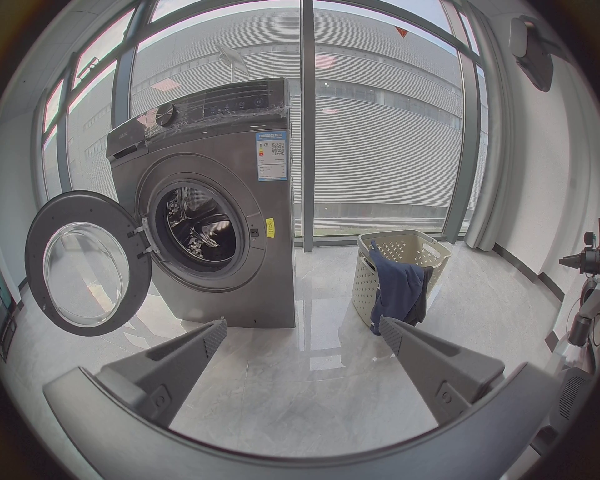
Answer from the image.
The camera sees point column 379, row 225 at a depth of 132.6 cm.
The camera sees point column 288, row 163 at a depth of 34.5 cm.
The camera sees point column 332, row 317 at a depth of 70.4 cm.
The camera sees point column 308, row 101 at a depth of 74.4 cm.
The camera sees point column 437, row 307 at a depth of 67.2 cm.
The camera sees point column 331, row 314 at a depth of 71.9 cm.
